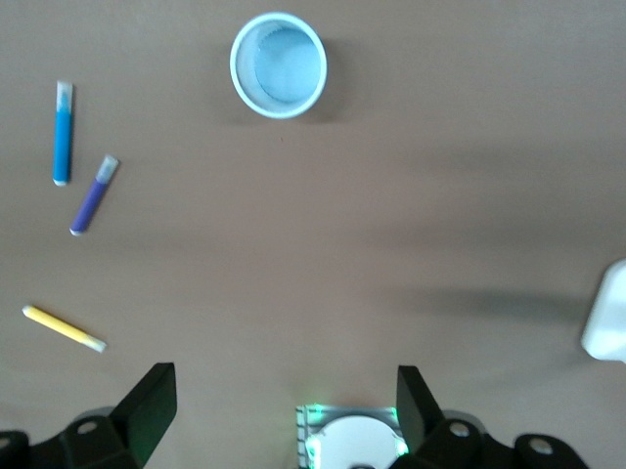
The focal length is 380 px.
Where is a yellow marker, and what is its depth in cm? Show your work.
Position in the image: (64, 327)
Endpoints: (24, 308), (105, 348)
Size in the image = sqrt((105 - 24)^2 + (348 - 308)^2) = 90 px
Real size: about 13.9 cm
Depth = focal length * real size / size in the image = 380 * 13.9 / 90 = 58.7 cm
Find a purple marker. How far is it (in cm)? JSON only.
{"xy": [93, 193], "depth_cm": 50.9}
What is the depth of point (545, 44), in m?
0.414
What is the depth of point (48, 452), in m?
0.102
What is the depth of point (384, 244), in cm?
52.3
